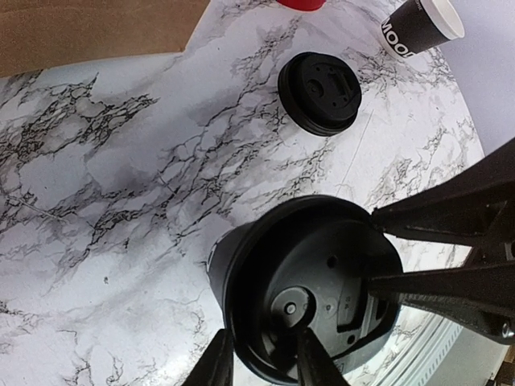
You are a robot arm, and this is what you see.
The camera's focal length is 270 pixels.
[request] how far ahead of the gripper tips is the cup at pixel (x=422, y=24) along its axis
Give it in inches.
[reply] Looks like 10.2 inches.
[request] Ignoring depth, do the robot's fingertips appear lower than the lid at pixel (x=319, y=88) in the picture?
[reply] Yes.
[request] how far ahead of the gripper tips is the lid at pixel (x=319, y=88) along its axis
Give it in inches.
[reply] Looks like 7.8 inches.
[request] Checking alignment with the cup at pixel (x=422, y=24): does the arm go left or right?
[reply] Confirmed: right.
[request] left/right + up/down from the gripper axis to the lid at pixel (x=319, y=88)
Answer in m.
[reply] It's 0.052 metres to the right and 0.082 metres up.
